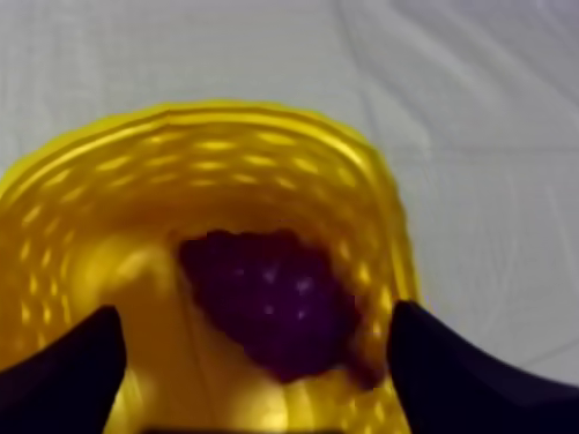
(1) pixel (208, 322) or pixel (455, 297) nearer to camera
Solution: pixel (208, 322)
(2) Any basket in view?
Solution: yes
